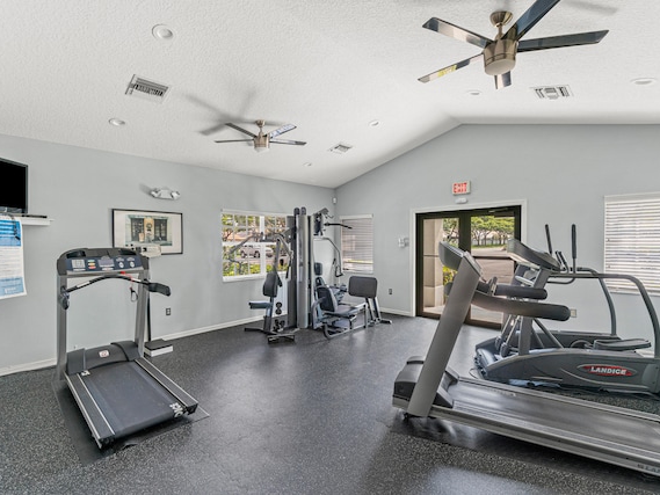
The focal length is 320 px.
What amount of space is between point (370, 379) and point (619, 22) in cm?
363

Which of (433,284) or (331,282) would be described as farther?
(331,282)

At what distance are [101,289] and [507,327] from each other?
5.31 m

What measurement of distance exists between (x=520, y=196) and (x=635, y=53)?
270cm

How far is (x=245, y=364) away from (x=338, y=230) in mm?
4210

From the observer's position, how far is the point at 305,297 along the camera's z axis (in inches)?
207

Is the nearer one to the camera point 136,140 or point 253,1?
point 253,1

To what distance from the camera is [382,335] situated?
201 inches

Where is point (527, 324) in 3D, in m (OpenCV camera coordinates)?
(2.04, 0.79, 3.20)

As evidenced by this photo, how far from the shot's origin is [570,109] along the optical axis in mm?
3831

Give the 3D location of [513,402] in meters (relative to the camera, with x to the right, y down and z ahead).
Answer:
(1.56, 1.32, 2.63)

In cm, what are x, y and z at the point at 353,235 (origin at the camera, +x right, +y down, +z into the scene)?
(55, -27, 730)

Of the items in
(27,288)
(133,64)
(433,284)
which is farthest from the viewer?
(433,284)

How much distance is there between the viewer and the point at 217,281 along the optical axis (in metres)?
5.53

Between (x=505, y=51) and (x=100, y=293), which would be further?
(x=100, y=293)

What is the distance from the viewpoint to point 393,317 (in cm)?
629

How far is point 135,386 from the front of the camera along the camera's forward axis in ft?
9.96

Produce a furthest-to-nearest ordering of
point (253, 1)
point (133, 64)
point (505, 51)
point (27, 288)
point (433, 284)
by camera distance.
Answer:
point (433, 284), point (27, 288), point (133, 64), point (253, 1), point (505, 51)

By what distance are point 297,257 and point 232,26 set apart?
3348 mm

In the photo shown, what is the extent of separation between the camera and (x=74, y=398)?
2954 mm

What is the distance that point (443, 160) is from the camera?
573cm

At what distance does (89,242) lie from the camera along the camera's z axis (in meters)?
4.27

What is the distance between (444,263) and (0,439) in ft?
12.0
